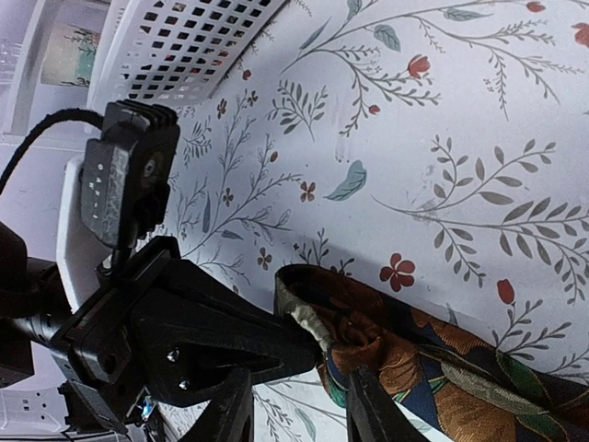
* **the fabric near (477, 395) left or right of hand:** Right.
